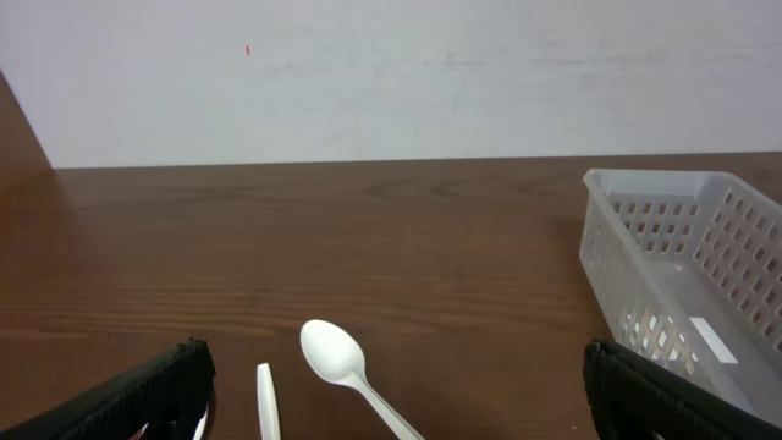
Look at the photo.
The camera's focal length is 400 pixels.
Q: In gripper coordinates, how is the white plastic utensil handle at (266, 397) offset from the fingertips? (Unit: mm) Use signs: + is right and up and forward.
A: (-87, -155, 118)
Q: Tell me the distance from the viewpoint to the white spoon at (330, 347). (Unit: mm)
A: 300
Q: how far forward along the approach axis is the white basket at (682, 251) relative to the finger tips
(Unit: mm)
A: 244
Q: Tell me the sideways distance I'd have to cover to line up with the white basket. (Unit: mm) Positive means right.
A: 266
Q: On which side, left or right, of the fingers is the white spoon at (330, 347)?
A: left
